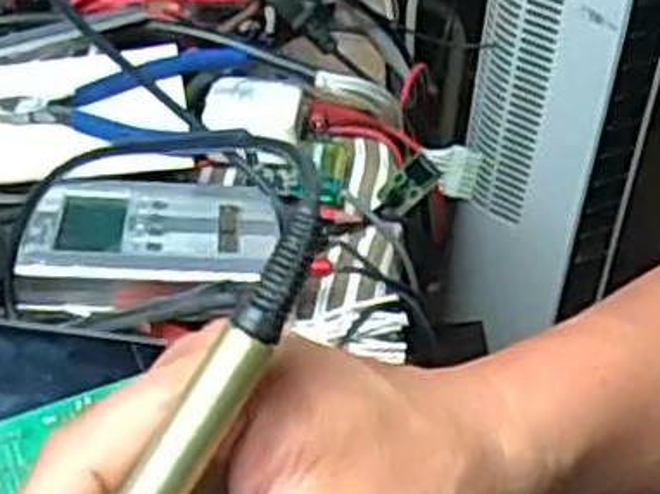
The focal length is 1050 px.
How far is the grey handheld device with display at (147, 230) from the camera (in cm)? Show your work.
Opposite edges: (23, 230), (278, 239)
Physical span ≈ 10.8 cm
Apparent span = √((278 − 23)² + (239 − 230)²) = 255 px
Depth = focal length × physical span ÷ apparent span = 1050 × 10.8 ÷ 255 = 44.5 cm
